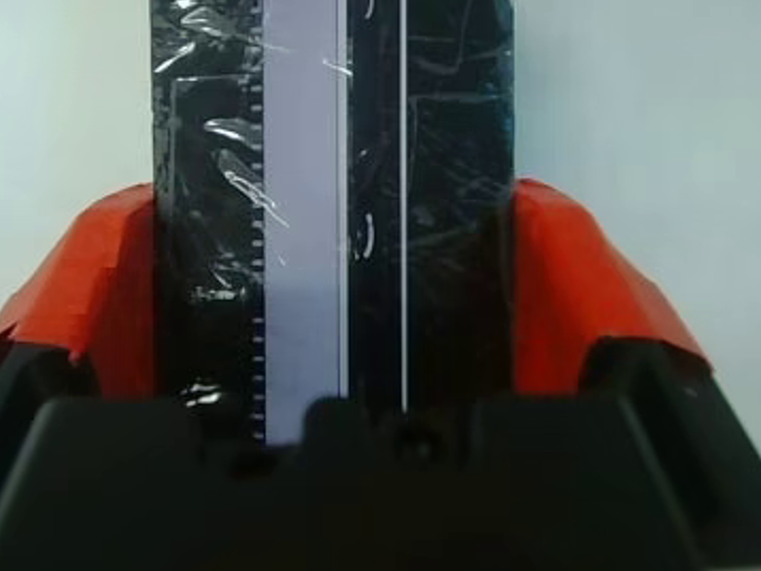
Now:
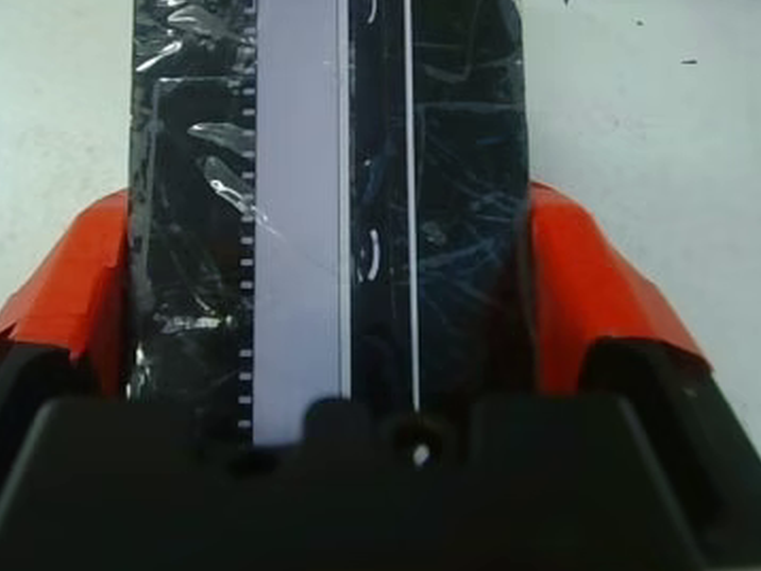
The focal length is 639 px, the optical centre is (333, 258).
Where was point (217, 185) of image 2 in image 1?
moved
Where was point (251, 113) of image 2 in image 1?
moved
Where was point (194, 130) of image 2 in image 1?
moved
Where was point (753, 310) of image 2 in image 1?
out of view
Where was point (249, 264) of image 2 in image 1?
moved
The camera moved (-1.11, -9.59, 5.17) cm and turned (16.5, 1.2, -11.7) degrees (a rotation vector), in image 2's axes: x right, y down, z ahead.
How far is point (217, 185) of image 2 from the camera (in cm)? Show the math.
In image 1: it moved, so can't triangulate
Depth by eye ≈ 10.1 cm
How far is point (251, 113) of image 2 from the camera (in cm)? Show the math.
In image 1: it moved, so can't triangulate
Depth by eye ≈ 10.3 cm
